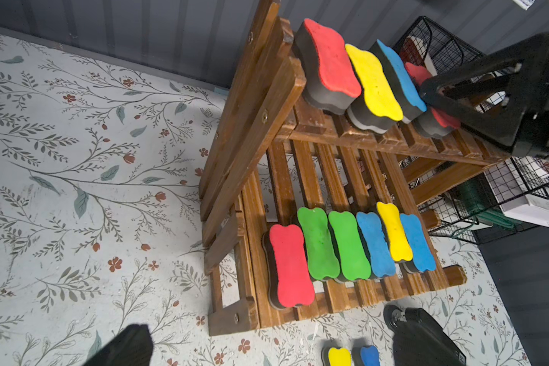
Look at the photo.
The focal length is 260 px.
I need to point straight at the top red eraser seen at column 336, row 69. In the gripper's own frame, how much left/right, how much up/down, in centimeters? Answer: right by 4.7cm, up by 7.8cm
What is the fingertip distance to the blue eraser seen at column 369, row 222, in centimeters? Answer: 23.3cm
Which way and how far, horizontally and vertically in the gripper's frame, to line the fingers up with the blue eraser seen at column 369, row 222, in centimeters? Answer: right by 11.7cm, down by 7.7cm
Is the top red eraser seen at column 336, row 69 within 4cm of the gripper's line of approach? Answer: nope
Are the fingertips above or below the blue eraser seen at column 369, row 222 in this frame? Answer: below
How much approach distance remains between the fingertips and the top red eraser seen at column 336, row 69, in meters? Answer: 0.130m
